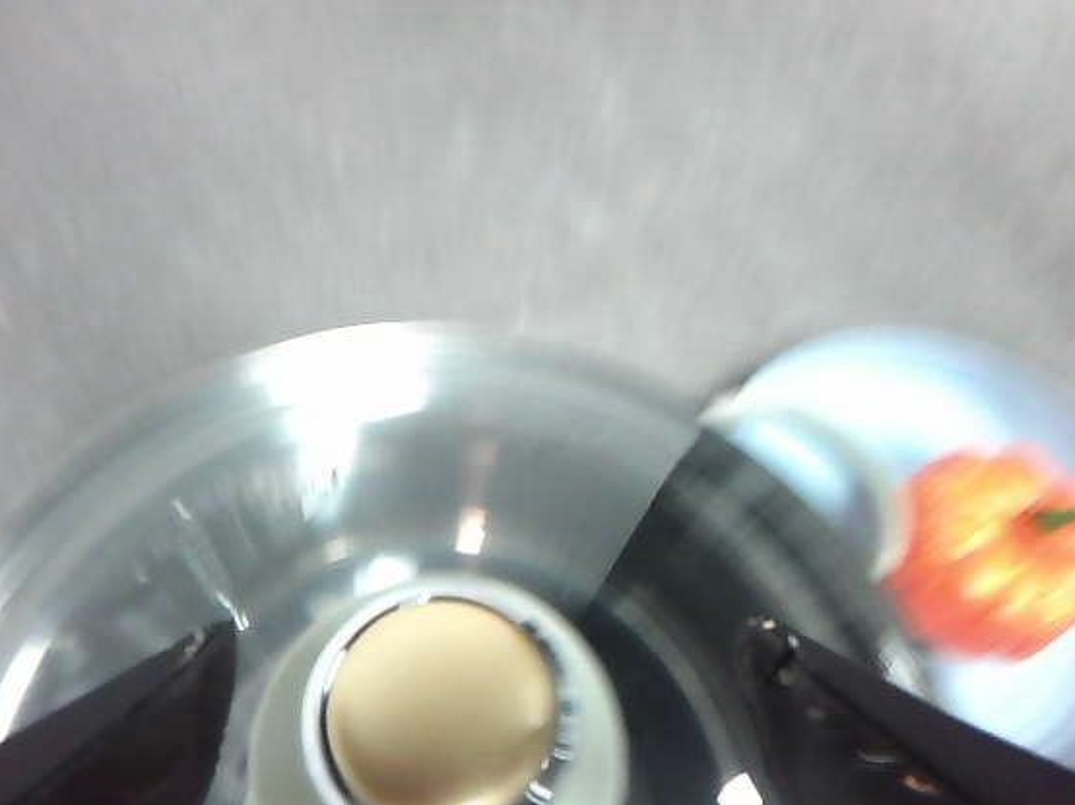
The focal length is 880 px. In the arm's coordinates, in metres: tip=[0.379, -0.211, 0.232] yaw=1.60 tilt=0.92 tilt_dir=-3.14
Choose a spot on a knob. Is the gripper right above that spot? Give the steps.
Knob: pixel (439, 716)
Where the gripper would land: (487, 693)
Offset right in the image ≈ -0.009 m
Offset up in the image ≈ -0.004 m
Image right, in the arm's axes = (cos(yaw), sin(yaw)) = (cos(1.60), sin(1.60)) = (-0.029, 1.000)
Image up, in the arm's axes = (-sin(yaw), cos(yaw)) = (-1.000, -0.029)
Move = offset right × image right + offset up × image up = -0.009 × (-0.029, 1.000) + (-0.004) × (-1.000, -0.029) = (0.004, -0.009) m
Target = tip + move = (0.379, -0.211) + (0.004, -0.009) = (0.383, -0.220) m
Distance to move = √(0.004² + (-0.009)²) = 0.010 m
Lined up (within 0.02 m)? 0.010 < 0.02, so yes
